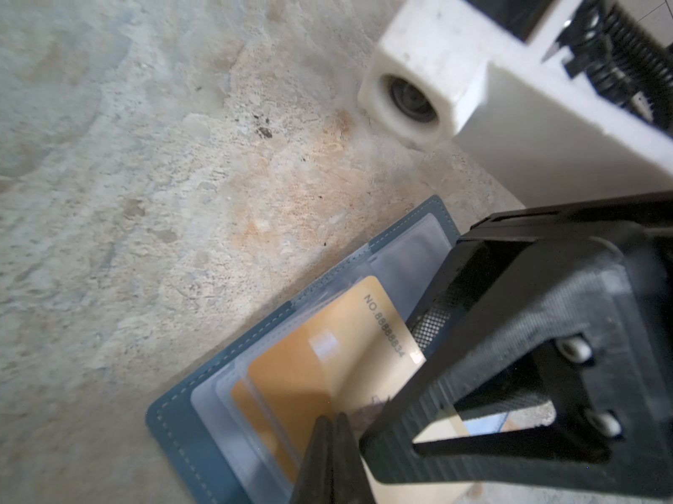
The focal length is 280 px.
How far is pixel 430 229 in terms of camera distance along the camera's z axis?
0.158 meters

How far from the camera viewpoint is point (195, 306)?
98mm

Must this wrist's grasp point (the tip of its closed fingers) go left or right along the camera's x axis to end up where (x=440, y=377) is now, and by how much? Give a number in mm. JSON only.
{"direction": "right", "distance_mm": 31}

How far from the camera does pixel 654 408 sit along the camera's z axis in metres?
0.067

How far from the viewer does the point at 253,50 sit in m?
0.136

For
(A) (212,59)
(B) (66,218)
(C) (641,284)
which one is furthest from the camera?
(A) (212,59)

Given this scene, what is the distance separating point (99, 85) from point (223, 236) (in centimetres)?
6.5

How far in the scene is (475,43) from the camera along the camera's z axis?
0.073 meters

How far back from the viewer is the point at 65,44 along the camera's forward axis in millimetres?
100

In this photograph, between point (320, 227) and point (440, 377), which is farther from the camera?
point (320, 227)

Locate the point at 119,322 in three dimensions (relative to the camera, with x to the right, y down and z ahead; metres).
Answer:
(-0.069, 0.021, 0.087)

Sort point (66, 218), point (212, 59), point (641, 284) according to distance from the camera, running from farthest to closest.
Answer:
point (212, 59) → point (66, 218) → point (641, 284)

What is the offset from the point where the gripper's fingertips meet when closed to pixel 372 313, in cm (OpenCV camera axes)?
(1.6, -3.4, 1.2)

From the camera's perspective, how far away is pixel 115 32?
10.9 cm

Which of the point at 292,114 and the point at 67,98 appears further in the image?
the point at 292,114

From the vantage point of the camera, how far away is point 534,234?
0.088 metres

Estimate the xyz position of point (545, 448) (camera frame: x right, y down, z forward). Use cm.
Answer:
(6.0, 5.3, 7.9)

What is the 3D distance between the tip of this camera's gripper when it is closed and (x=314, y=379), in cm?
1.6

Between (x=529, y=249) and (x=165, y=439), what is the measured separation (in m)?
0.121

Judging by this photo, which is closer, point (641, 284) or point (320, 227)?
point (641, 284)

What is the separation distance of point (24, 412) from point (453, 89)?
0.140 meters

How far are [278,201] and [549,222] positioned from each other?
0.099 metres

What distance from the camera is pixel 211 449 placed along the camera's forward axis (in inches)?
3.44

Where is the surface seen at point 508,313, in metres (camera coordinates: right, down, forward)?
(0.044, 0.015, 0.072)

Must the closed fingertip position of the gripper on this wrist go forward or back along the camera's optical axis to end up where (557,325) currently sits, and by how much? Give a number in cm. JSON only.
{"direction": "back", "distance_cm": 2.3}
